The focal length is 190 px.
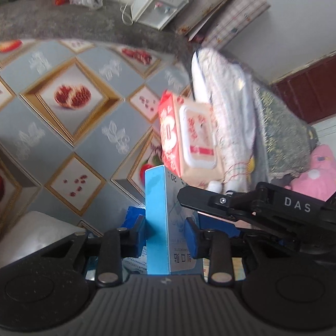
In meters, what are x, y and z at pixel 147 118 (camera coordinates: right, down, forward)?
(-0.039, -0.094, 0.356)

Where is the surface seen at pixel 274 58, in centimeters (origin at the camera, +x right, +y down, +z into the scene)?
(135.0, -140.6, 188.6)

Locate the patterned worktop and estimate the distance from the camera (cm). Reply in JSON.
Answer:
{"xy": [42, 134], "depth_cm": 23.9}

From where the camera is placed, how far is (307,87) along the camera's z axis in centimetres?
195.6

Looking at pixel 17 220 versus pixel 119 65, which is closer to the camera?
pixel 17 220

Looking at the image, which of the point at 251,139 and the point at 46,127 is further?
the point at 251,139

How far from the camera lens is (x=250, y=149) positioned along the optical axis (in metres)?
0.40

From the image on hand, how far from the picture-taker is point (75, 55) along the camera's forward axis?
0.973ft

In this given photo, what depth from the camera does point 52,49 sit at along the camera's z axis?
0.881ft

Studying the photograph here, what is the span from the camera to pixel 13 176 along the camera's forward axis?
0.663ft

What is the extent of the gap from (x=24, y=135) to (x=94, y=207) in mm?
153

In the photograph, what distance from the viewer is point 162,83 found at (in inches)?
15.84

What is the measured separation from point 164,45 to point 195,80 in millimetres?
1032

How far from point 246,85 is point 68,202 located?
1.677 ft

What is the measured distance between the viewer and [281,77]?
7.392 feet

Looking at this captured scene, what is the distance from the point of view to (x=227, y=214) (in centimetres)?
13.6

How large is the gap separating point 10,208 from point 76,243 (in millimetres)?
198

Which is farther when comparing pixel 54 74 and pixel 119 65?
pixel 119 65
